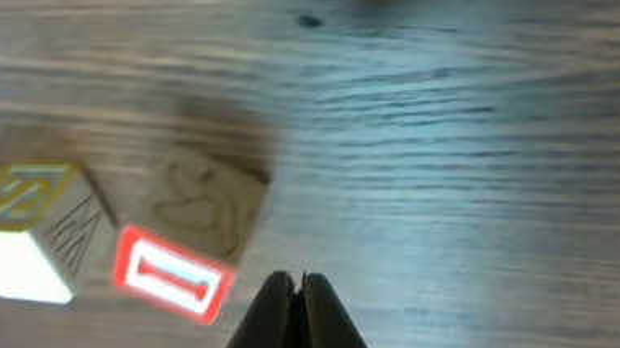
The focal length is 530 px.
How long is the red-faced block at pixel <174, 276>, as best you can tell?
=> about 0.040 metres
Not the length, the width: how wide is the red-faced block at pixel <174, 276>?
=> about 0.028 metres
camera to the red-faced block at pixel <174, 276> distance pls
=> about 0.131 metres
